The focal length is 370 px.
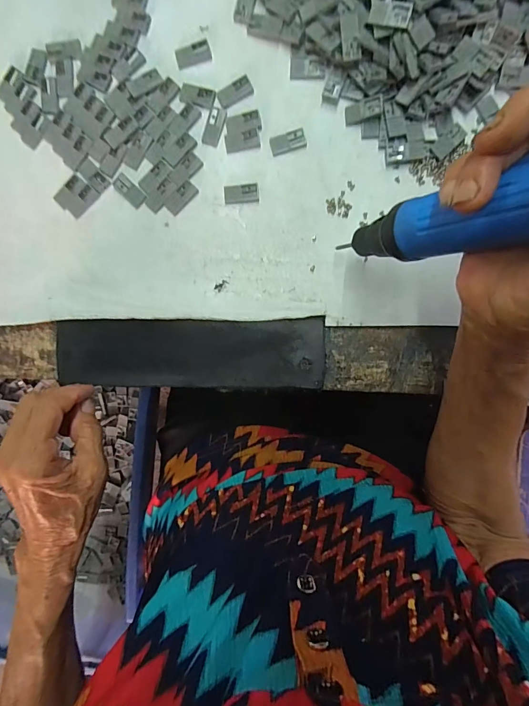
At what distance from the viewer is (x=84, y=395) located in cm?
27.0

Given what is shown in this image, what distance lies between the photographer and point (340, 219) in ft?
0.95

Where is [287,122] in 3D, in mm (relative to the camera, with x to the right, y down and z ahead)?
(18, -183, 292)

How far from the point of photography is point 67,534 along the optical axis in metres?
0.25

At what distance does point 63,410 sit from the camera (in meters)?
0.25

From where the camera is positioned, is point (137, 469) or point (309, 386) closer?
point (309, 386)

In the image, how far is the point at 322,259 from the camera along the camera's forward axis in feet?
0.96

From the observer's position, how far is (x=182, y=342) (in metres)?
0.29

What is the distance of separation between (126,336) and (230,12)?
0.886 feet

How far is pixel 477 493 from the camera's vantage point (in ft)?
0.83

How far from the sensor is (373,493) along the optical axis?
0.915ft

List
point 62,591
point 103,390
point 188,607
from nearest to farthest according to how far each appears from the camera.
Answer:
point 188,607
point 62,591
point 103,390

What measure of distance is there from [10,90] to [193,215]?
0.594ft

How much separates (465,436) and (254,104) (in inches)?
11.57

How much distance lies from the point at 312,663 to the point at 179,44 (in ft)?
1.39

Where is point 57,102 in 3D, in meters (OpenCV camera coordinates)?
(-0.169, -0.204, 0.300)

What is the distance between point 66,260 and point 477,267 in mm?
294

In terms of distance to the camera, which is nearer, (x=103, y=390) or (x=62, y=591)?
(x=62, y=591)

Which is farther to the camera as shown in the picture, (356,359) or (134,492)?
(134,492)

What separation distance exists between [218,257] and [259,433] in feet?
0.61

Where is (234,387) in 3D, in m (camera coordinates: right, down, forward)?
(-0.023, 0.027, 0.288)

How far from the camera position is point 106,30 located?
0.30m

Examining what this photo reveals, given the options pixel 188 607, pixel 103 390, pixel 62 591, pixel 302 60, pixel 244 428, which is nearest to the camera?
pixel 188 607
